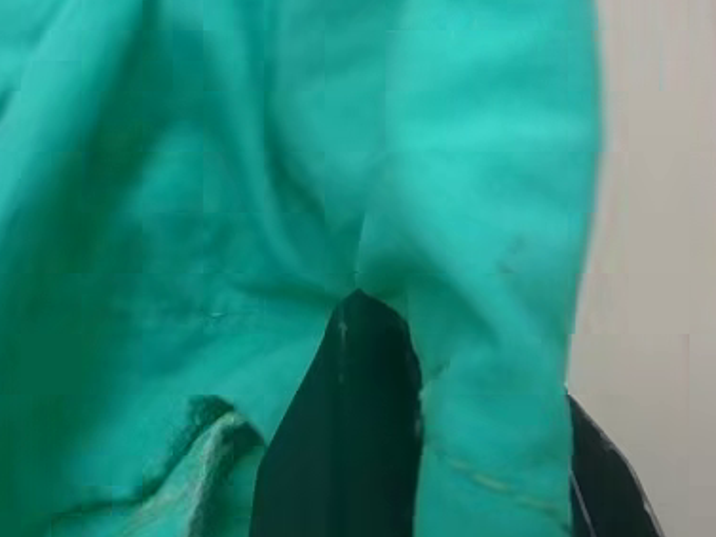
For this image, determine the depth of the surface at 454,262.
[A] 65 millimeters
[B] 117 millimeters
[A] 65 millimeters
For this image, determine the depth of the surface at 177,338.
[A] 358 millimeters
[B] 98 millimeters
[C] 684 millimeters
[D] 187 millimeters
[B] 98 millimeters
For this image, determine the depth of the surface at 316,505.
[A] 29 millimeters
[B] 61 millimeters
[B] 61 millimeters
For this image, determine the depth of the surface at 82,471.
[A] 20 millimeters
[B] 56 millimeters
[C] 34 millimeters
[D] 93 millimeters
[D] 93 millimeters
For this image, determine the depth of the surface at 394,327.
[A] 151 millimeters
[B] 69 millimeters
[B] 69 millimeters
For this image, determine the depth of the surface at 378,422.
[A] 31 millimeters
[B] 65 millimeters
[B] 65 millimeters
